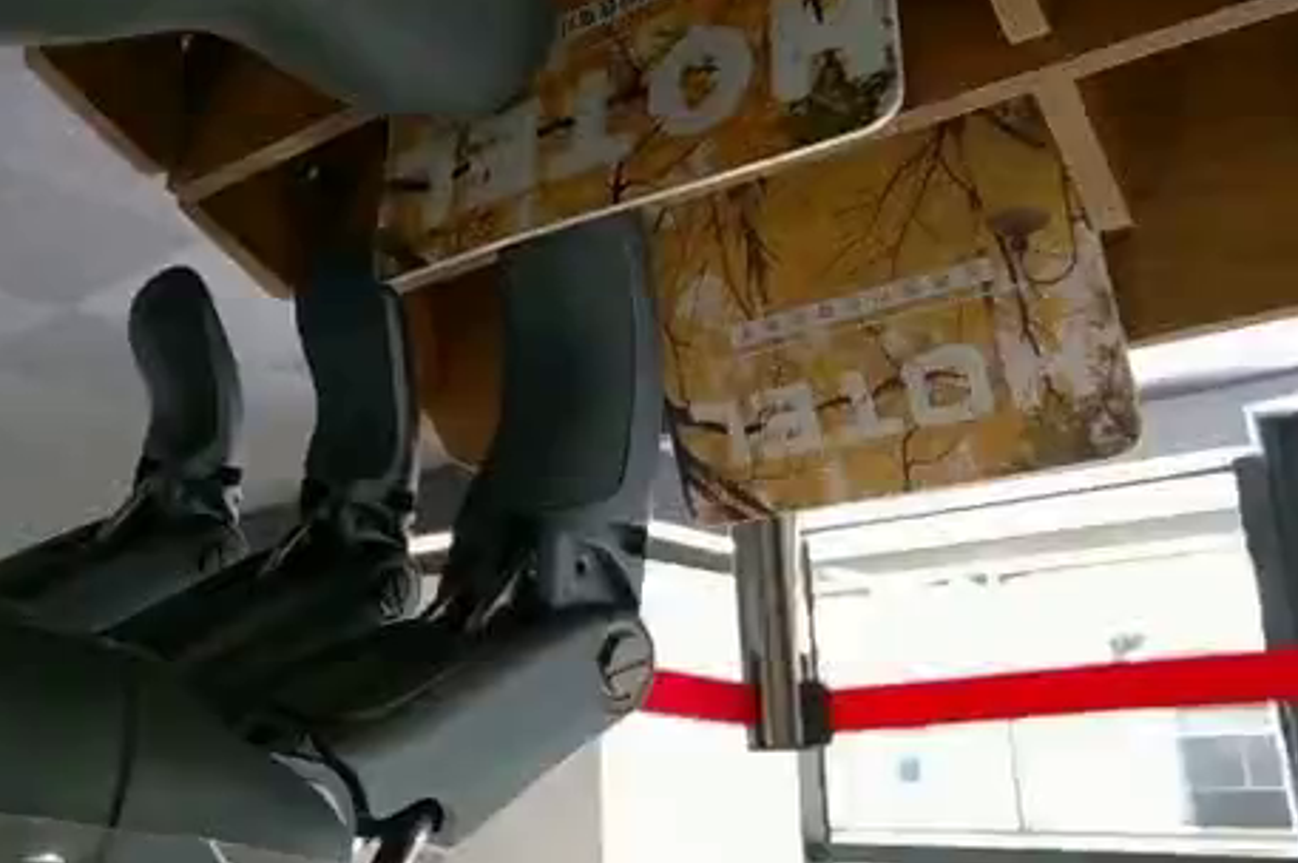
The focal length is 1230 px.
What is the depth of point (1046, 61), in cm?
9.5
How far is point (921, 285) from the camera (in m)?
0.12
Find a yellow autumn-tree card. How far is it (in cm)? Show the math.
Pixel: (884, 296)
Edge pixels: (666, 355), (1107, 272)
Apparent span = √((1107 - 666)² + (355 - 272)²) = 449 px
Actual span ≈ 4.4 cm
Depth = focal length · actual span / apparent span = 1230 · 4.4 / 449 = 12.1 cm
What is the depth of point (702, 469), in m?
0.14
